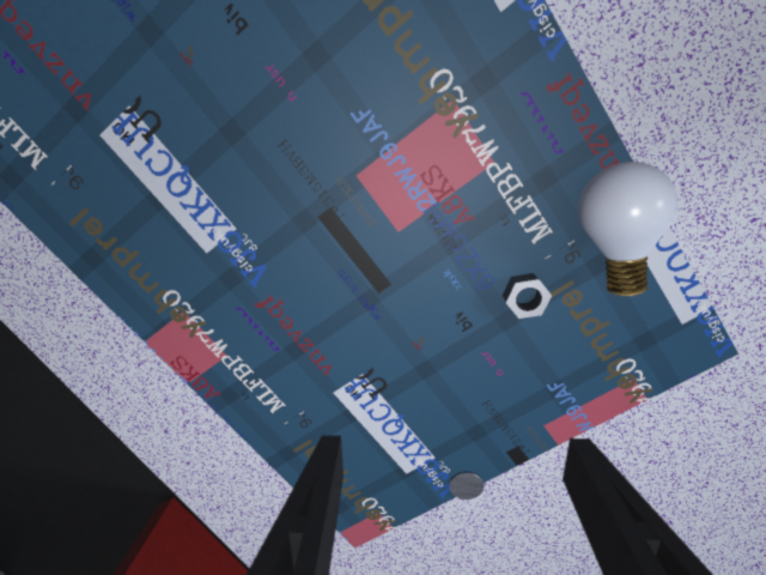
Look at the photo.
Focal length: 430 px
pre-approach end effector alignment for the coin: right: 3.1cm / down: 14.2cm
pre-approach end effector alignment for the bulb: right: 7.8cm / up: 3.2cm
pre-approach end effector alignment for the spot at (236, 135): left: 8.9cm / up: 6.1cm
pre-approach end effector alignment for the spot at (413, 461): left: 0.1cm / down: 12.7cm
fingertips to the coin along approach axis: 12.9cm
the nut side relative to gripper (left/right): right
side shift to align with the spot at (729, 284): right: 15.3cm
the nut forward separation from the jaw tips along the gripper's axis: 12.7cm
